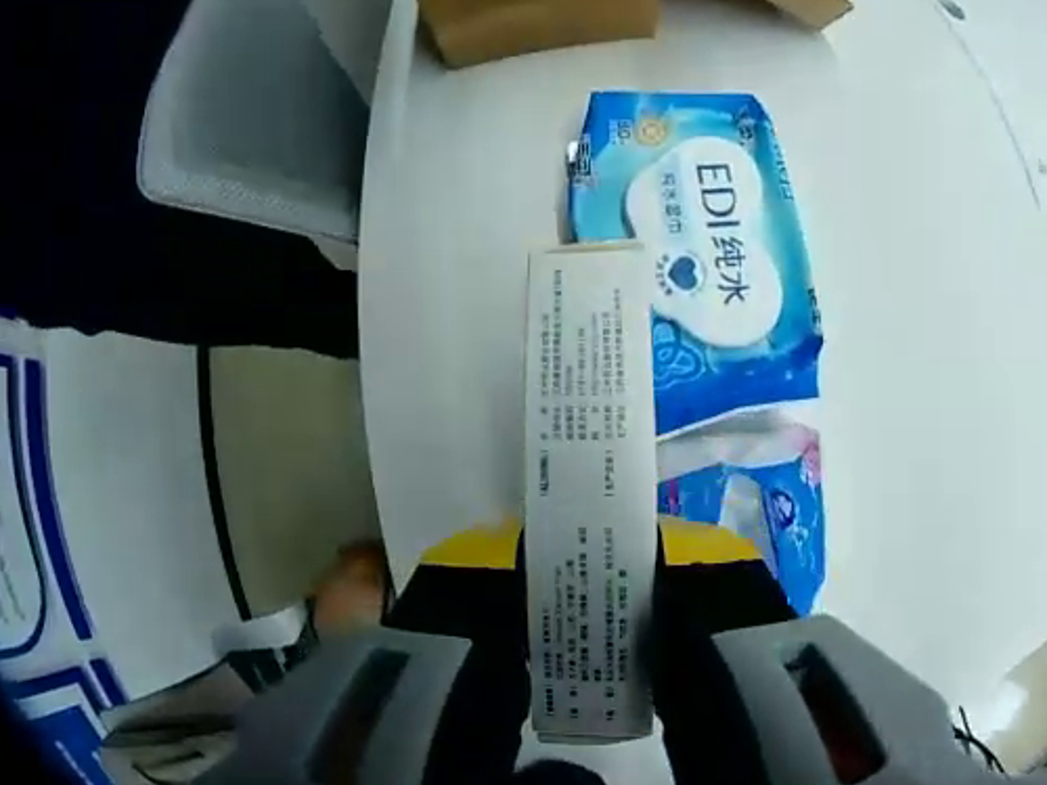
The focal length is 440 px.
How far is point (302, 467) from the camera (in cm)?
95.9
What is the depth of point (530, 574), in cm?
8.2
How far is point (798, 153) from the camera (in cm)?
24.9
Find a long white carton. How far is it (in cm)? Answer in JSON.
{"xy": [589, 484], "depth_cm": 8.8}
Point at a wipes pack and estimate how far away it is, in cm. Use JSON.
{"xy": [702, 264], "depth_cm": 20.5}
